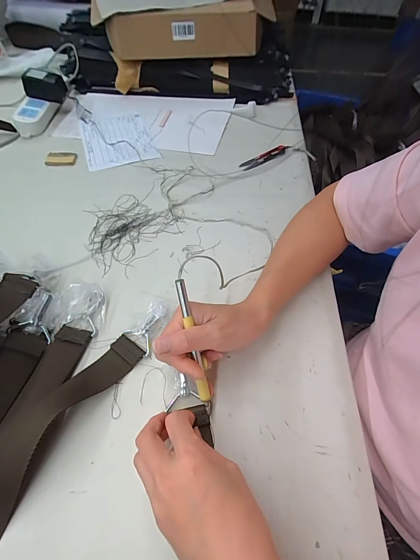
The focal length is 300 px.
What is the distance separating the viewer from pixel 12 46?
96.0 cm

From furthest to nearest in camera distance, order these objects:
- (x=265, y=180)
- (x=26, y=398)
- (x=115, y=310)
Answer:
1. (x=265, y=180)
2. (x=115, y=310)
3. (x=26, y=398)

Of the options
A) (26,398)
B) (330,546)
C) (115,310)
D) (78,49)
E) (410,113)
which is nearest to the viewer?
(330,546)

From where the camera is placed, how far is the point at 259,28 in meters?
0.818

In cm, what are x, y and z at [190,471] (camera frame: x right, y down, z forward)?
(-1.4, 13.9, 21.3)

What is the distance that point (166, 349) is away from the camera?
26.6cm

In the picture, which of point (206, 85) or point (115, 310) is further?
point (206, 85)

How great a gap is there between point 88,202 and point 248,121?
0.428 metres

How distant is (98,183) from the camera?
580mm

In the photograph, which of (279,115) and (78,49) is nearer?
(279,115)

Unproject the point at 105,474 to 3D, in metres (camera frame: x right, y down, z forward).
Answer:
(-0.100, 0.189, 0.288)

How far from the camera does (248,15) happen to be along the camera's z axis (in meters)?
0.785

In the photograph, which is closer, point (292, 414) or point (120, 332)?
point (292, 414)

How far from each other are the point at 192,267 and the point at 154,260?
0.058 metres

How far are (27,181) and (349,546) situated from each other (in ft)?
2.340

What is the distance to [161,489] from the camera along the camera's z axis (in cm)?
21.5

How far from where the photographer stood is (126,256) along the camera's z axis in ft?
1.514

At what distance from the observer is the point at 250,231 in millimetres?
481

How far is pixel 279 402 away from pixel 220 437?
0.238ft

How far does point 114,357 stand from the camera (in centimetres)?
35.6

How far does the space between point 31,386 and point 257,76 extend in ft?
2.776

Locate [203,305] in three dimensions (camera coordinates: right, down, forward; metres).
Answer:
(-0.006, 0.027, 0.308)

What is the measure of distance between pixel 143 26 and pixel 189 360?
80.9 cm
